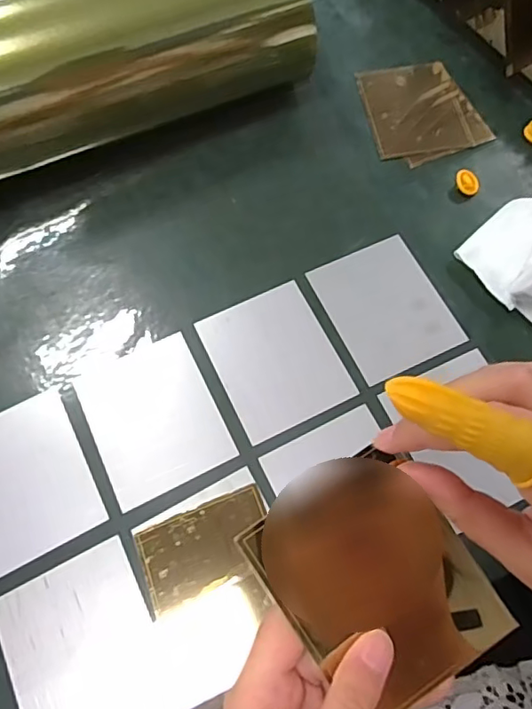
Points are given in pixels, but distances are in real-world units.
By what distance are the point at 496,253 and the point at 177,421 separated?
255mm

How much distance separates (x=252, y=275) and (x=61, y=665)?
0.271 metres

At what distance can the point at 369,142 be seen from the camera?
44.8 cm

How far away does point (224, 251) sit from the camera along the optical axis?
41.7cm

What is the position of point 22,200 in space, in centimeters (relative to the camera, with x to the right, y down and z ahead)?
(-19.2, -12.4, 45.5)

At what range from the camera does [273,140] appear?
1.497 feet

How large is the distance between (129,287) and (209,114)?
0.181 m

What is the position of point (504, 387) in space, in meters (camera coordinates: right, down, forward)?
(0.093, 0.012, 0.207)

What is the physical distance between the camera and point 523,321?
38.0 cm

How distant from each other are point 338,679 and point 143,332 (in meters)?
0.257

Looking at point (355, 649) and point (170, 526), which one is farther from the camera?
point (170, 526)

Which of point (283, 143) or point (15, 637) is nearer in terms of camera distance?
point (15, 637)

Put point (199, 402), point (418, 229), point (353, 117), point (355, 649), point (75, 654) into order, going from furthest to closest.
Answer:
point (353, 117) > point (418, 229) > point (199, 402) > point (75, 654) > point (355, 649)

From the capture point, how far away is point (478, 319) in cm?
38.1

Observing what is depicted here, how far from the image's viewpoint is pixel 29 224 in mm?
434

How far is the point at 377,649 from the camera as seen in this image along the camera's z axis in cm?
22.4

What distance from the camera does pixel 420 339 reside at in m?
0.380

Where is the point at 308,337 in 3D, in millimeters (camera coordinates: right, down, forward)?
(32, -12, 388)

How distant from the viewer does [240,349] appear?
38.8cm

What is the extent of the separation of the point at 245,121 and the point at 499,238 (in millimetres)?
233

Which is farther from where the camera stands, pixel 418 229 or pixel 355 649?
pixel 418 229

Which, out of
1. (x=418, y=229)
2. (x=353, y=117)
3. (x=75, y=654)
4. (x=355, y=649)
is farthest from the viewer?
(x=353, y=117)

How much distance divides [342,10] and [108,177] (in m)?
0.275
